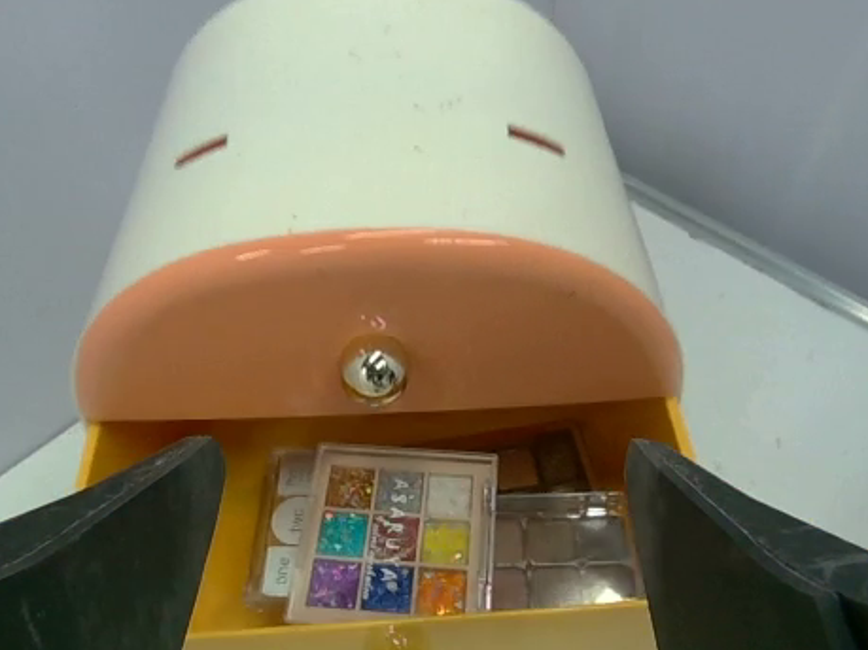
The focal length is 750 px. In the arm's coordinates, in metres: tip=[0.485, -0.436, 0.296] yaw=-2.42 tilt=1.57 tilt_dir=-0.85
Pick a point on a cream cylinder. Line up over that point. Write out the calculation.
Cream cylinder: pixel (369, 102)
Going straight down, the gripper lands at: (429, 645)
Error right in the picture ≈ -0.022 m
Error up in the picture ≈ 0.147 m
Picture right, in the arm's axes = (cos(yaw), sin(yaw)) = (cos(-2.42), sin(-2.42)) = (-0.751, -0.661)
Picture up, in the arm's axes = (-sin(yaw), cos(yaw)) = (0.661, -0.751)
Move = error right × picture right + error up × picture up = -0.022 × (-0.751, -0.661) + 0.147 × (0.661, -0.751) = (0.114, -0.096) m
Goal = tip + move = (0.485, -0.436) + (0.114, -0.096) = (0.599, -0.532) m
Length of the move = √(0.114² + (-0.096)²) = 0.149 m
Lined up already (within 0.02 m)? 0.149 ≥ 0.02, so no
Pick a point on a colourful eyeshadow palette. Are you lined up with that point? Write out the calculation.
Colourful eyeshadow palette: pixel (390, 533)
Going straight down, the gripper lands at: (429, 645)
Error right in the picture ≈ -0.016 m
Error up in the picture ≈ 0.046 m
Picture right, in the arm's axes = (cos(yaw), sin(yaw)) = (cos(-2.42), sin(-2.42)) = (-0.751, -0.661)
Picture up, in the arm's axes = (-sin(yaw), cos(yaw)) = (0.661, -0.751)
Move = error right × picture right + error up × picture up = -0.016 × (-0.751, -0.661) + 0.046 × (0.661, -0.751) = (0.042, -0.024) m
Goal = tip + move = (0.485, -0.436) + (0.042, -0.024) = (0.527, -0.460) m
Length of the move = √(0.042² + (-0.024)²) = 0.048 m
Lined up (within 0.02 m)? 0.048 ≥ 0.02, so no
